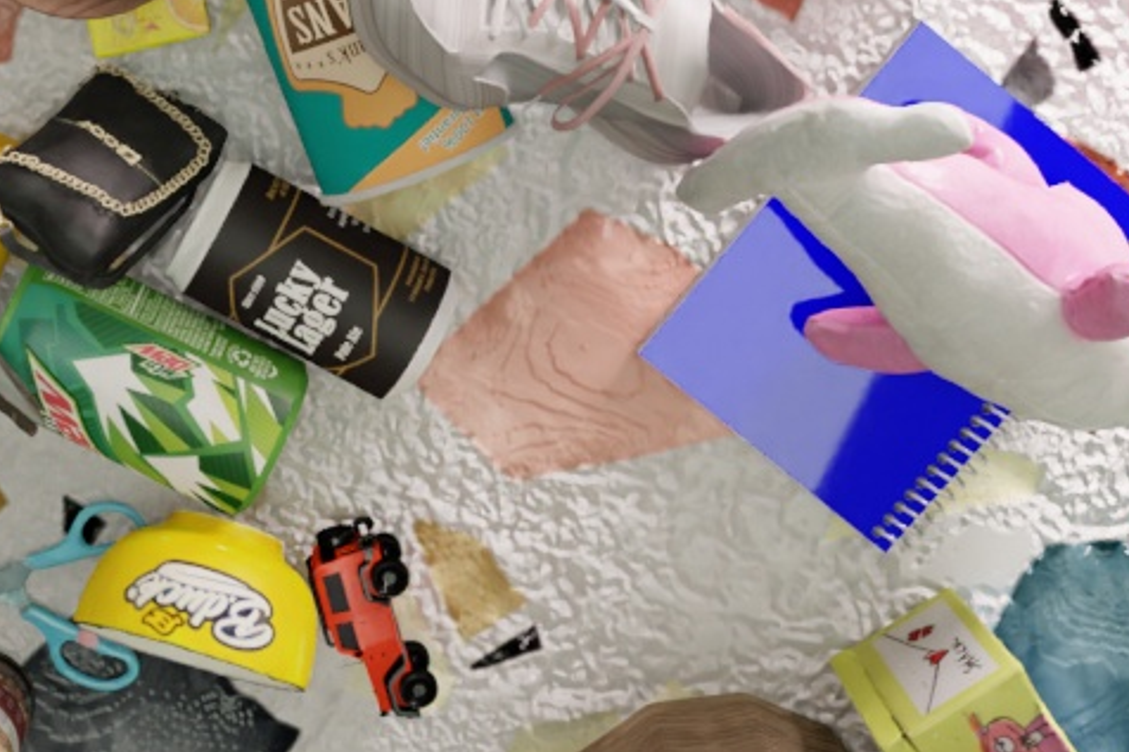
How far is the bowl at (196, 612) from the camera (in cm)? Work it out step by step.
Edge pixels: (92, 570), (319, 636)
True size ≈ 11.5 cm
Size in pixels = √((319 - 92)² + (636 - 570)²) = 236 px
Focal length ≈ 2180 px
Depth = focal length × true size / size in pixels = 2180 × 11.5 / 236 = 106.2 cm
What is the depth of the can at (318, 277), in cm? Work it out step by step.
Edge pixels: (187, 219), (431, 349)
True size ≈ 13.2 cm
Size in pixels = √((431 - 187)² + (349 - 219)²) = 276 px
Depth = focal length × true size / size in pixels = 2180 × 13.2 / 276 = 104.3 cm
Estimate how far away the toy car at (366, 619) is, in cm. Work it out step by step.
Edge pixels: (344, 522), (396, 716)
True size ≈ 10.0 cm
Size in pixels = √((396 - 344)² + (716 - 522)²) = 201 px
Depth = focal length × true size / size in pixels = 2180 × 10.0 / 201 = 108.5 cm
